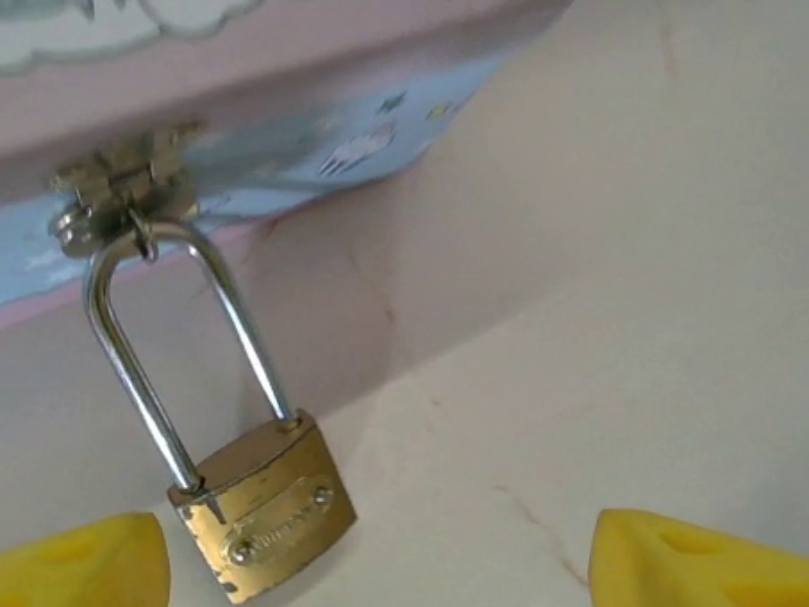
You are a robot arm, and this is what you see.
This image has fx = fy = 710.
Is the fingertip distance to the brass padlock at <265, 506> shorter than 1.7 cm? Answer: no
